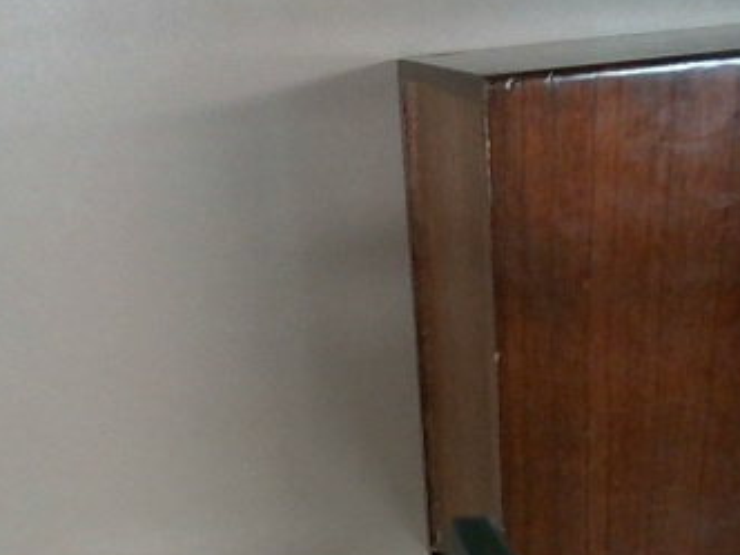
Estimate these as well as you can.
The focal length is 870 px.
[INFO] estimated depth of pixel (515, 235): 35.4 cm
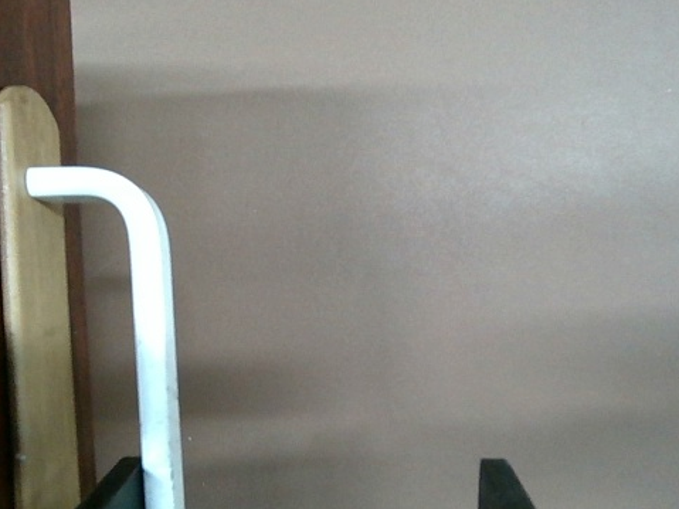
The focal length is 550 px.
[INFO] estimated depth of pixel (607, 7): 29.4 cm
